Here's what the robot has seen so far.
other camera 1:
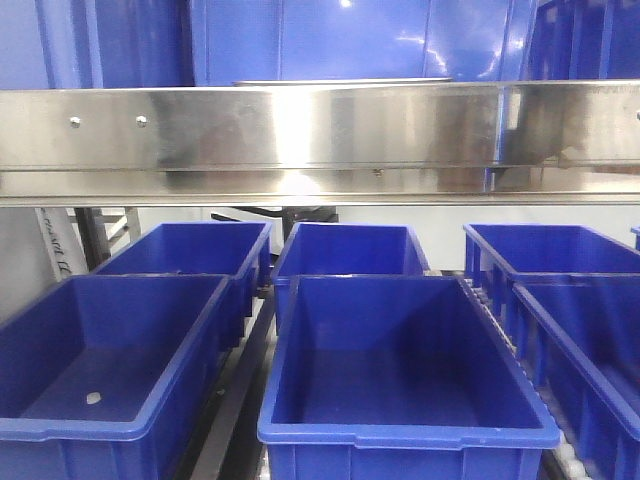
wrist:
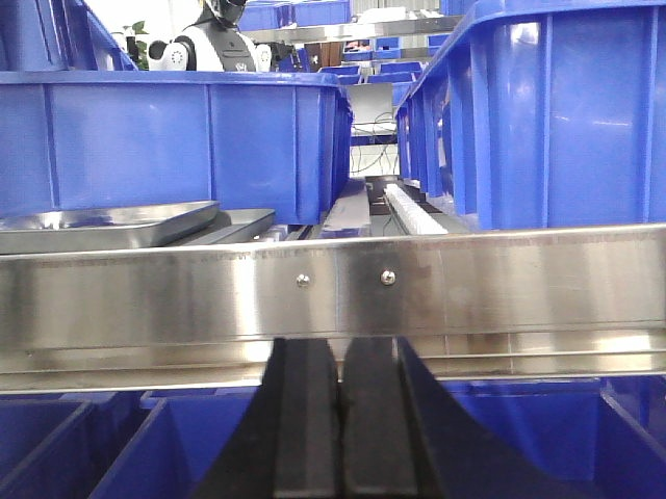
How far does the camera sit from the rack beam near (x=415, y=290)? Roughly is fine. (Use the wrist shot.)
13 in
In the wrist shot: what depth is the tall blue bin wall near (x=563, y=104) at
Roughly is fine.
13 in
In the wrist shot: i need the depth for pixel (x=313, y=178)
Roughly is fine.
24 in
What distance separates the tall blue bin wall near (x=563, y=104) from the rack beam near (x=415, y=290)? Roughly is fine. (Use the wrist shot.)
6 in
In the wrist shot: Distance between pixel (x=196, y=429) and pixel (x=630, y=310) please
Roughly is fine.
31 in
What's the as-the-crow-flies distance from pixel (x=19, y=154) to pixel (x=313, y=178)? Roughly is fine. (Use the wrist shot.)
14 in
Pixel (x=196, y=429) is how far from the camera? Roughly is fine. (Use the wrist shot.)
36 in
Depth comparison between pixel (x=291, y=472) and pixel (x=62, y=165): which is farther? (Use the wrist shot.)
Pixel (x=62, y=165)
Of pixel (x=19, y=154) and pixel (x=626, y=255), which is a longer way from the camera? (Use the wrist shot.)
Pixel (x=19, y=154)
